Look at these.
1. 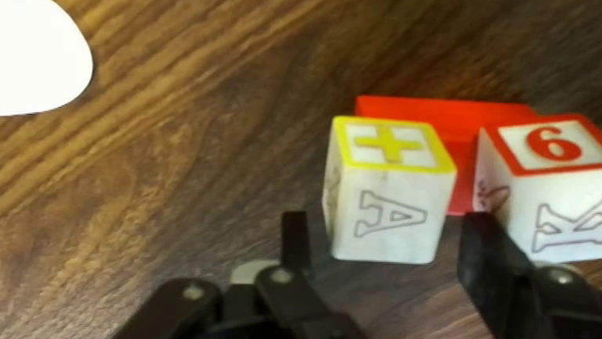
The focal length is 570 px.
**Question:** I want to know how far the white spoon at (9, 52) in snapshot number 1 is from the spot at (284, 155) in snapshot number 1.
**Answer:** about 9.5 cm

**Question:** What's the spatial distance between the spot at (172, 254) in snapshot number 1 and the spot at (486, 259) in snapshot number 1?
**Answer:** about 12.9 cm

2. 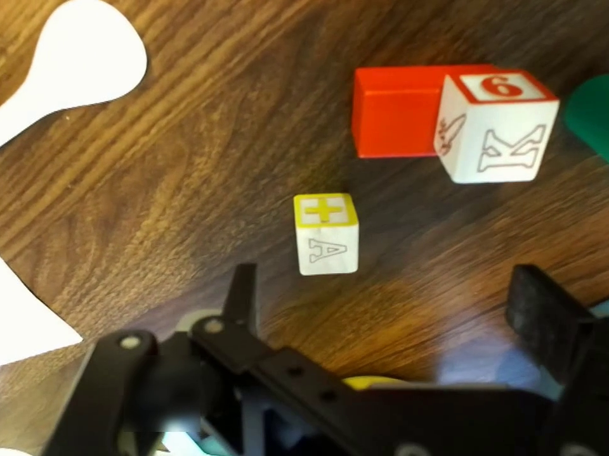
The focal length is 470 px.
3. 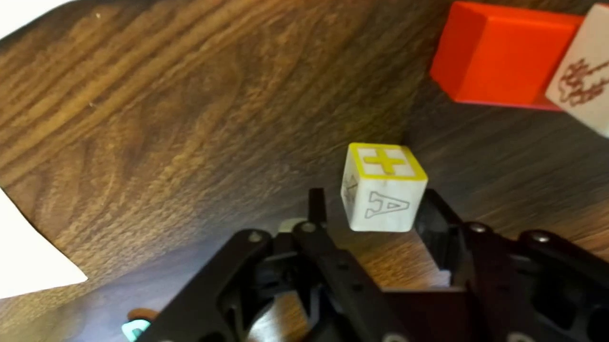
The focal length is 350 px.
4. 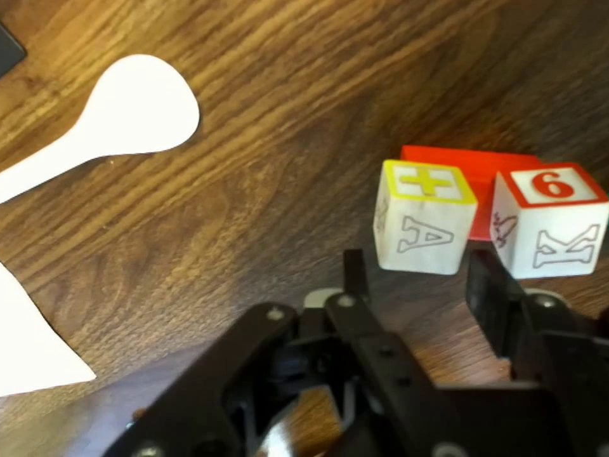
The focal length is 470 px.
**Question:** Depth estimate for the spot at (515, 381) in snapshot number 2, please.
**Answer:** about 35.2 cm

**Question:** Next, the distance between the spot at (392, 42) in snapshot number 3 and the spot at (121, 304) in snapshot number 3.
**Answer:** about 22.7 cm

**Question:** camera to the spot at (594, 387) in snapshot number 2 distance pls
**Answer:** about 8.7 cm

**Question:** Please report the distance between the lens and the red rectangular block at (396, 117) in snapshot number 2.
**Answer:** about 18.5 cm

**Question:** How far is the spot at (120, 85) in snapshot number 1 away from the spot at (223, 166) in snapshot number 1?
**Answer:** about 4.6 cm

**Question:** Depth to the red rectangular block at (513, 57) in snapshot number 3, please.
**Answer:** about 11.5 cm

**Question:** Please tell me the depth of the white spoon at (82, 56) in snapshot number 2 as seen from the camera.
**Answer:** about 18.5 cm

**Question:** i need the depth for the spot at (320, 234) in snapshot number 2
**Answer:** about 22.0 cm

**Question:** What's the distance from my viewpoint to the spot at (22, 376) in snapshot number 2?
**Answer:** about 32.6 cm

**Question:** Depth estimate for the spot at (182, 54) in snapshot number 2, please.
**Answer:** about 19.4 cm

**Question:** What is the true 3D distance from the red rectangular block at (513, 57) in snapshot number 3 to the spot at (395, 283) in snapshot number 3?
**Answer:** about 16.3 cm

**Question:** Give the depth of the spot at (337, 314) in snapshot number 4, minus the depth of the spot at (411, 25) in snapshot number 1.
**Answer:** -6.5 cm

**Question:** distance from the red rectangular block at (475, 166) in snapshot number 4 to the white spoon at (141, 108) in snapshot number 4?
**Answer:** about 13.7 cm

